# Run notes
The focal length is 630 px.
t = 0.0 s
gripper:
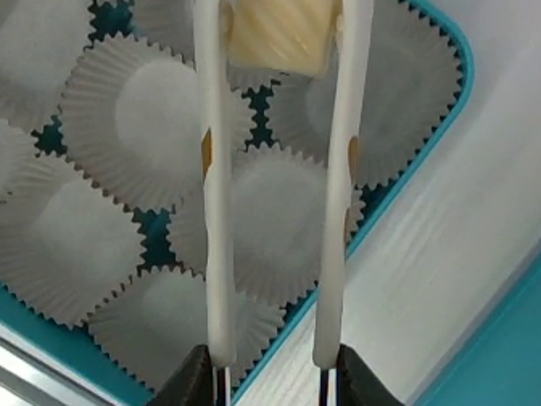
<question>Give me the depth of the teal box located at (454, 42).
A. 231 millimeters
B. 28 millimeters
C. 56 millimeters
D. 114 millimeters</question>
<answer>A</answer>
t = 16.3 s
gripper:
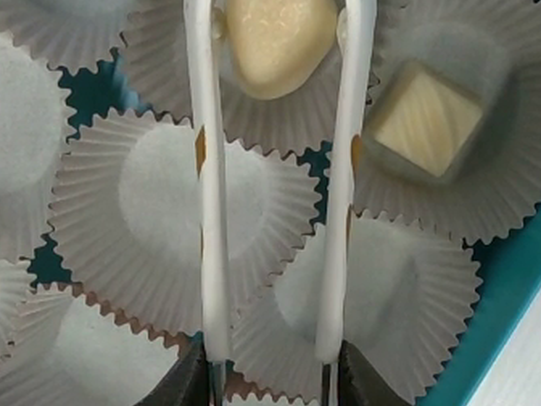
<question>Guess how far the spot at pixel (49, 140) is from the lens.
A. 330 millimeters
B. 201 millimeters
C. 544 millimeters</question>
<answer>B</answer>
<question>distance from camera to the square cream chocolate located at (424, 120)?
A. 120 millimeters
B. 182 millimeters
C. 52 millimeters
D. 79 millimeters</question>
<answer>B</answer>
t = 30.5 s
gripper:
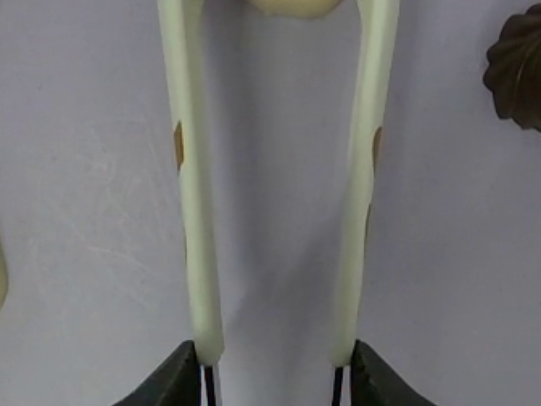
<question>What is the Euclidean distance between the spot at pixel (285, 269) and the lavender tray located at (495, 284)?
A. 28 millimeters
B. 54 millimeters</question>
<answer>B</answer>
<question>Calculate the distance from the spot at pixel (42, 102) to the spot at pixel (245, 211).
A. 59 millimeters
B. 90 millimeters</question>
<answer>A</answer>
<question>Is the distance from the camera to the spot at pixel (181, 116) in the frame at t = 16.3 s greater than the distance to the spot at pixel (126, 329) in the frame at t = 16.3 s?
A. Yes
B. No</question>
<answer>B</answer>
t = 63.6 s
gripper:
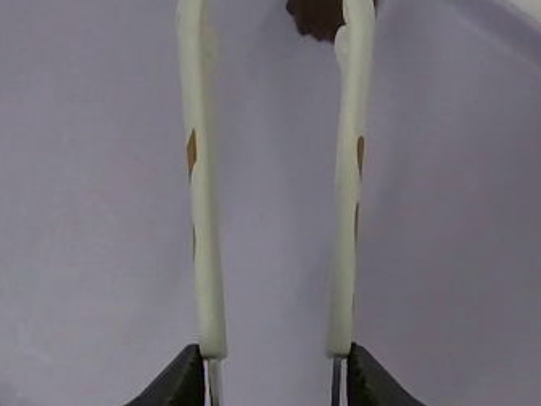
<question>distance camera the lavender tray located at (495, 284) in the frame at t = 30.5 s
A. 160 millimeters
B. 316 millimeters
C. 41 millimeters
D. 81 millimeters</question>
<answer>A</answer>
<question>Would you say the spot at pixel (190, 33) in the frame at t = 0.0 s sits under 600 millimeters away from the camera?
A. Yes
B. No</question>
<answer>A</answer>
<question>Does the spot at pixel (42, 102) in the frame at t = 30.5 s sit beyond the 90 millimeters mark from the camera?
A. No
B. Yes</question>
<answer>B</answer>
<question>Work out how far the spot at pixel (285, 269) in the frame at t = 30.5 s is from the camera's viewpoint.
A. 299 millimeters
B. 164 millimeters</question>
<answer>B</answer>
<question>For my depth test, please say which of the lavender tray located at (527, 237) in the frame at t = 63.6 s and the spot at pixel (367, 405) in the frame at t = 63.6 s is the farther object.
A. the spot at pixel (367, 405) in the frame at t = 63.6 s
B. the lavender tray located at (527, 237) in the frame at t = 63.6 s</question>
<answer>B</answer>
